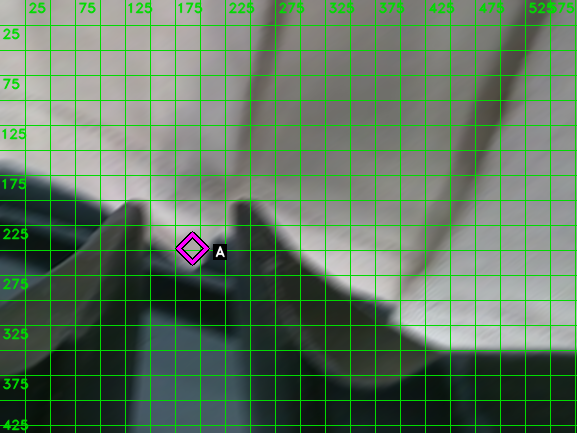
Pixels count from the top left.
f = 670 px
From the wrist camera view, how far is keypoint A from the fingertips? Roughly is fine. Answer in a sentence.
It's 20 millimeters.
